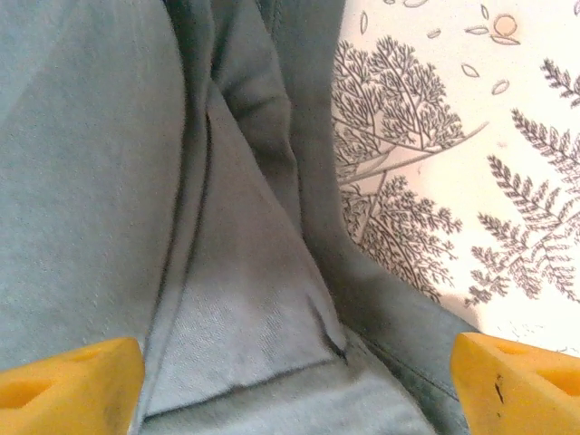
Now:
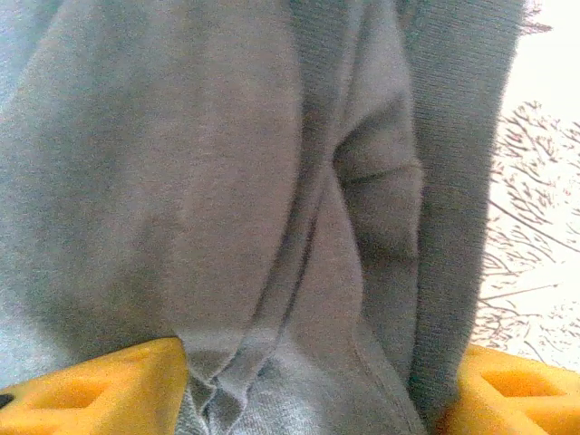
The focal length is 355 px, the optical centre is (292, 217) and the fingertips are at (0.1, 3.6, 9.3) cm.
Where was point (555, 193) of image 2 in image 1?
[370, 103]
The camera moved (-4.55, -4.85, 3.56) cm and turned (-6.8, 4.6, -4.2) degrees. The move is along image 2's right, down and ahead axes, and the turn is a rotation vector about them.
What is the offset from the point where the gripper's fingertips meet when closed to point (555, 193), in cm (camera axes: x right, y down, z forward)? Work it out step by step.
Same point in image 1: (370, 103)
Lens distortion: small
Without the rotation = (370, 103) rotated by (6.8, -4.6, 4.2) degrees = (353, 62)
Disparity in x = 353 − 555 = -202 px
Pixels from centre = 353 − 292 = 61 px
Depth = (focal length × move right − pixels from centre × move ahead) / disparity = (355 × (-4.55) − 61 × 3.56) / (-202) = (-1615.25 − 217.16) / (-202) = -1832.41 / (-202) = 9.1 cm
Right of the camera ≈ 6.9 cm
Down from the camera ≈ -0.6 cm
From the fingertips = (right, down, depth) − fingertips = (6.9, -0.6, 9.1) − (0.1, 3.6, 9.3) = (6.8, -4.2, -0.2) cm
Would the fingertips close on that exact spot? no
